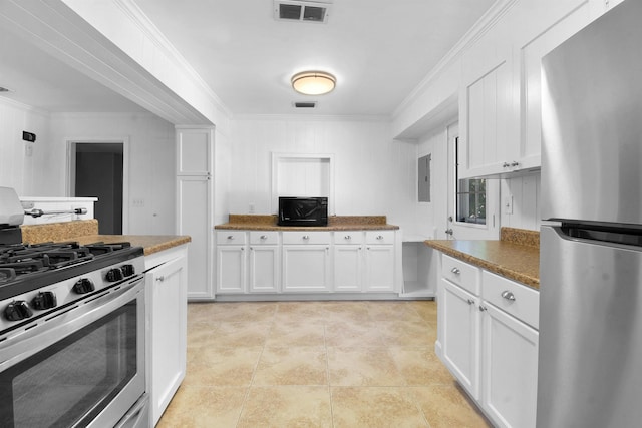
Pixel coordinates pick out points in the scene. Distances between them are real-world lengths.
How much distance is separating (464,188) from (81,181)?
6.80 meters

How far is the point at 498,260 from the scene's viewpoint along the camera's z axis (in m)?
1.47

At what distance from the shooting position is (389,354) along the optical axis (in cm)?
232

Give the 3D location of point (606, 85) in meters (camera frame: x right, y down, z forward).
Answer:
(0.66, -0.30, 0.73)

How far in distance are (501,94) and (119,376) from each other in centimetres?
226

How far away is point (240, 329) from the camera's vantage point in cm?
281

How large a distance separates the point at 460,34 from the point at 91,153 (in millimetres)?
6758

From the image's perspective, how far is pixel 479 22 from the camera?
1.95 metres

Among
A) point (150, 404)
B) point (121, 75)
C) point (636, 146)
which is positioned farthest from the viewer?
point (121, 75)

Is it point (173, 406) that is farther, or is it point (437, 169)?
point (437, 169)

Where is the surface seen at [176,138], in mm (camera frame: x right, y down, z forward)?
(-1584, -822, 3465)

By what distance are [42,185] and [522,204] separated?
16.9 feet

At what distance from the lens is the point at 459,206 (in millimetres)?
3072

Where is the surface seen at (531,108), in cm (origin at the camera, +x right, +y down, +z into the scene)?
(102, -51, 153)

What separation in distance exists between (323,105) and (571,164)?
3124 mm

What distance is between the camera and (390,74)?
2799mm

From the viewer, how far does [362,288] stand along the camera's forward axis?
3604 mm

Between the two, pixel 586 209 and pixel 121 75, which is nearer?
pixel 586 209

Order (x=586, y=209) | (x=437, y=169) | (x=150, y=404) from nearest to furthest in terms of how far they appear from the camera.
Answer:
1. (x=586, y=209)
2. (x=150, y=404)
3. (x=437, y=169)

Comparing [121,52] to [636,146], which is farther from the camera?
[121,52]

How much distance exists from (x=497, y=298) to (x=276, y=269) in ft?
8.33

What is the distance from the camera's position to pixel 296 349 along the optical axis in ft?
7.88

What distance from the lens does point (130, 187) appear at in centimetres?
407
